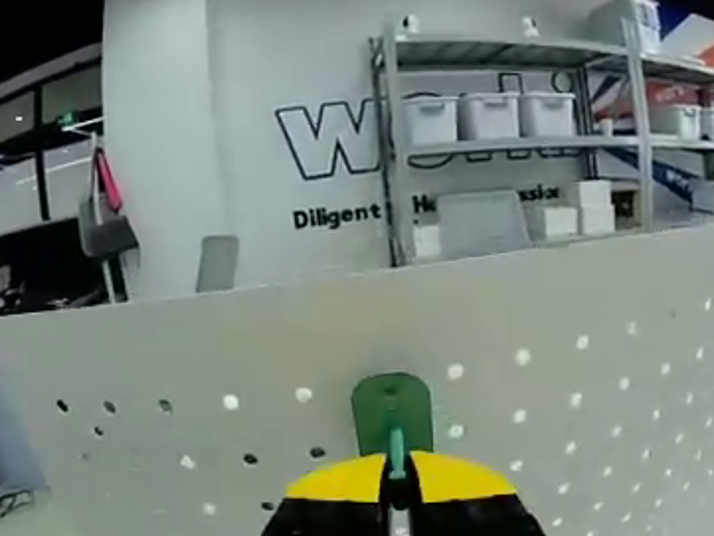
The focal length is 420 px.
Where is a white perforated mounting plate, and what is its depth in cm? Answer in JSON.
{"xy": [649, 382], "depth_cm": 15.7}
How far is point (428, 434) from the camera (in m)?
0.13
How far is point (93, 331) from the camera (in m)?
0.12
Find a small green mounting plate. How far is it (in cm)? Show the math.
Position in the image: (390, 402)
Edge pixels: (355, 415), (430, 410)
Size in pixels = sqrt((430 - 355)^2 + (415 - 410)^2) = 75 px
Actual size: about 2.4 cm
Distance from the camera = focal length * actual size / size in pixels = 420 * 2.4 / 75 = 13.4 cm
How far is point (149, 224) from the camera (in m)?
2.09
